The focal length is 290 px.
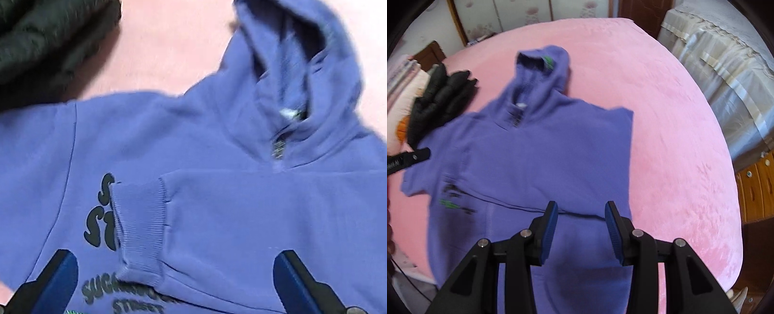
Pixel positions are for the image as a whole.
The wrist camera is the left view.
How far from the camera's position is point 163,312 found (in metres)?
0.232

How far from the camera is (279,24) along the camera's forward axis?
38.4 cm

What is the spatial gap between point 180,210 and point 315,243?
0.136 meters

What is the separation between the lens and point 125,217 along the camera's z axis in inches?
9.80

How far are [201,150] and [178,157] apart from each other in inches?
0.99

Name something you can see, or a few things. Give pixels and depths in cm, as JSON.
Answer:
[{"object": "purple hoodie", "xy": [221, 216], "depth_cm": 26.5}, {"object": "folded black padded jacket", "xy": [5, 48], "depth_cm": 21.2}]

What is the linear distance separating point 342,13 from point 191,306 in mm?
585

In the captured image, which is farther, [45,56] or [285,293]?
[45,56]

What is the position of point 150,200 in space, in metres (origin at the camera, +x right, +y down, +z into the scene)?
(-0.039, 0.040, 0.261)

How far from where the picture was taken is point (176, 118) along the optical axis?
1.015 feet

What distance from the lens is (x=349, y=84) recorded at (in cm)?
32.2

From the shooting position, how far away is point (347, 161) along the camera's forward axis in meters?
0.318

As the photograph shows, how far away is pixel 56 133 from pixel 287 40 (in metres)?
0.324

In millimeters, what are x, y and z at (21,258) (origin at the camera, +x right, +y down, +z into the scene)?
(-164, 96, 230)

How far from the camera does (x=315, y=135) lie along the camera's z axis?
31.5 centimetres

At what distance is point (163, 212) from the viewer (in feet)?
0.845

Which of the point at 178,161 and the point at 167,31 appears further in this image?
the point at 167,31

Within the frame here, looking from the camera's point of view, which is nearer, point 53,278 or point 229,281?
point 53,278
